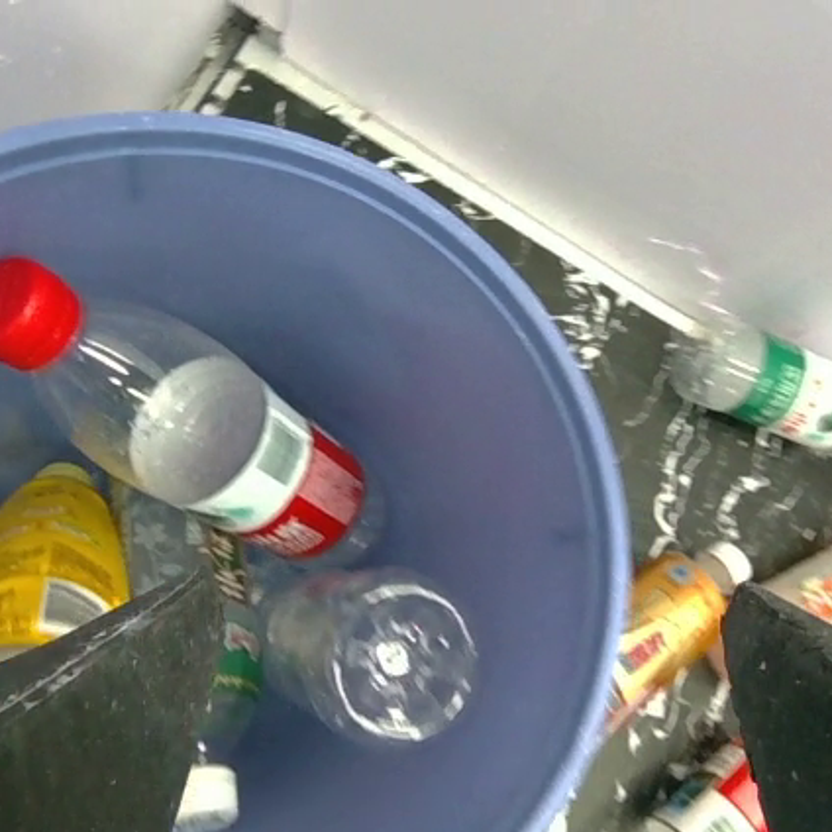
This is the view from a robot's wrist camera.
Along the gripper's pointing direction, the yellow bottle at 40,577 lies ahead of the fingertips by 8 cm.
The lateral move that lines the hand up with the plastic bottle at 167,411 is 11 cm left.
The sideways correction needed to align the end effector with the yellow bottle at 40,577 is 15 cm left.
